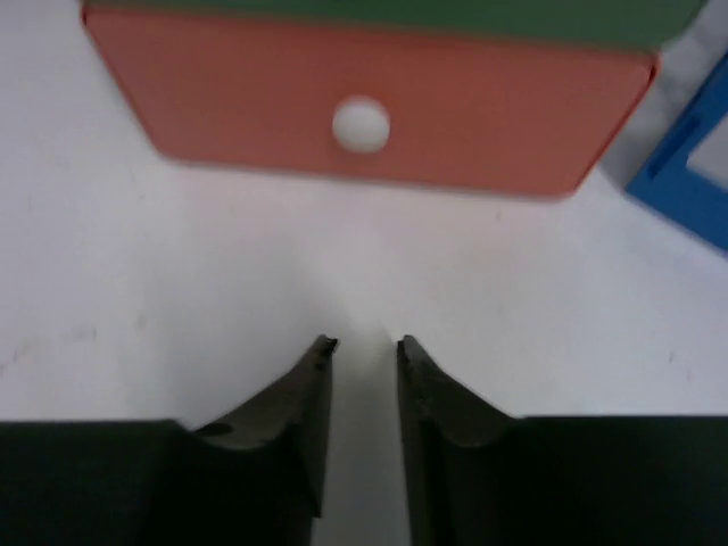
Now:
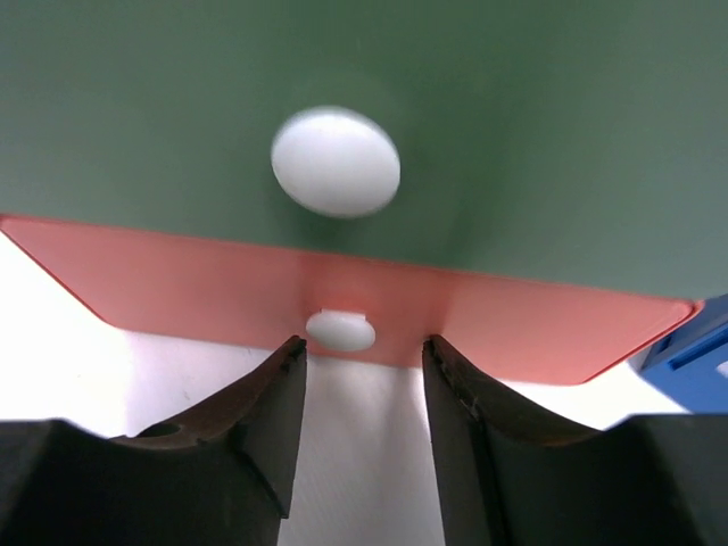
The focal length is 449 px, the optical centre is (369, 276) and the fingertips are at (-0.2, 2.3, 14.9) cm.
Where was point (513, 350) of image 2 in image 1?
[502, 156]
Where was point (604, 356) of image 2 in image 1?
[582, 157]
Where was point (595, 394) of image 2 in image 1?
[586, 214]
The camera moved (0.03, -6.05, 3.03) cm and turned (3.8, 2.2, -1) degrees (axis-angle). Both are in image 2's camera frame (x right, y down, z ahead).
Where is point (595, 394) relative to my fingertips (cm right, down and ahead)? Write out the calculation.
In image 1: (586, 214)
Lens distortion: small
Without the rotation = (586, 214) rotated by (-3.8, -2.2, 1) degrees = (565, 248)
Shift in y = 248 - 394 = -146 px
Pixels from centre = 248 - 276 = -28 px
Depth = (focal length * move down - pixels from centre * move ahead) / shift = (449 * (-6.05) - (-28) * 3.03) / (-146) = (-2716.45 - (-84.84)) / (-146) = -2631.61 / (-146) = 18.0 cm
Right of the camera = (x - centre x) * depth / focal length = (595 - 369) * 18.0 / 449 = 9.1 cm
Down from the camera = (y - centre y) * depth / focal length = (394 - 276) * 18.0 / 449 = 4.7 cm
Offset = (right, down, depth) - fingertips = (9.1, 4.7, 18.0) - (-0.2, 2.3, 14.9) = (9.3, 2.4, 3.1) cm
Between the fingers? no
